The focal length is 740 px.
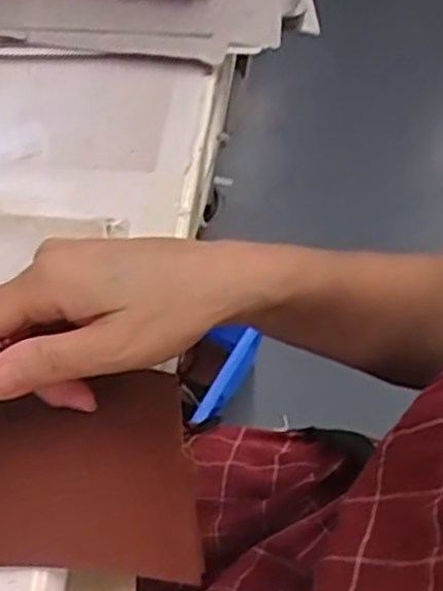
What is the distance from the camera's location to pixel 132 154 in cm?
50.3

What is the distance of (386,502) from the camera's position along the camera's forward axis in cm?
34.5

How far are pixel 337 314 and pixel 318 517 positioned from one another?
0.550 ft

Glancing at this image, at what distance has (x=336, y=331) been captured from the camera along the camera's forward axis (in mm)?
417

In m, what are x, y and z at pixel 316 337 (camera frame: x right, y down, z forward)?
(0.050, 0.024, 0.415)

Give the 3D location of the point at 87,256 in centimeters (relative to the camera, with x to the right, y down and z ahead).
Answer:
(-6.0, -1.6, 32.8)

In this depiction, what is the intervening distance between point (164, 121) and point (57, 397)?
0.813 feet

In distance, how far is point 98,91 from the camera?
1.763 ft

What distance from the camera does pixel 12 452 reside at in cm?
32.8

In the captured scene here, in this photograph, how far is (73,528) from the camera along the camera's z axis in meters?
0.317

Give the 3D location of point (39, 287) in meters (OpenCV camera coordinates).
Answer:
(-0.079, -0.003, 0.318)

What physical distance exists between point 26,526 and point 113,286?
0.369ft

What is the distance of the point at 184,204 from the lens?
0.481 metres

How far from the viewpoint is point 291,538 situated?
49.5cm

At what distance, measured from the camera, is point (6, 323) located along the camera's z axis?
0.319 meters

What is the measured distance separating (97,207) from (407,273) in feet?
0.616
